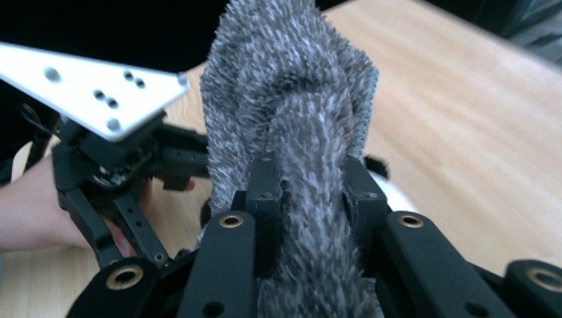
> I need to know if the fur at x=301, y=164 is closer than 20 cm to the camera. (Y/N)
Y.
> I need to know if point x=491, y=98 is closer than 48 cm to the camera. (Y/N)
Y.
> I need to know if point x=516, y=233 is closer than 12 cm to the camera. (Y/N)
N.
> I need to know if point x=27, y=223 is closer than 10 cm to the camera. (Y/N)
N.
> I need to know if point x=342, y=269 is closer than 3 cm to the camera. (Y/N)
N.
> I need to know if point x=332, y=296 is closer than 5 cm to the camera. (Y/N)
N.
